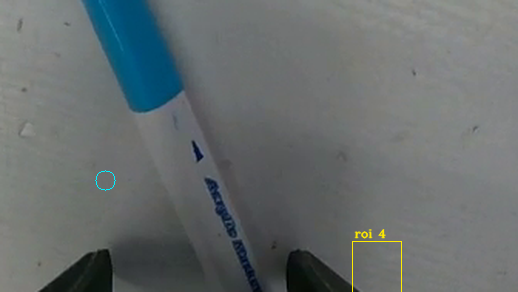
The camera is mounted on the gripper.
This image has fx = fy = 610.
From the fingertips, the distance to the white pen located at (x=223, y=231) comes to 9 millimetres.
